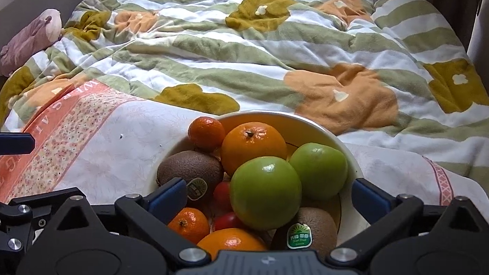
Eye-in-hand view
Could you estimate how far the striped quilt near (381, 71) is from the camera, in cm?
Roughly 62.2 centimeters from the viewpoint.
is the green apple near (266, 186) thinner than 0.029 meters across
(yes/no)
no
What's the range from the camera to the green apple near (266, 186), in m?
0.176 meters or so.
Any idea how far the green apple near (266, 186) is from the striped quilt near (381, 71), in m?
~0.566 meters
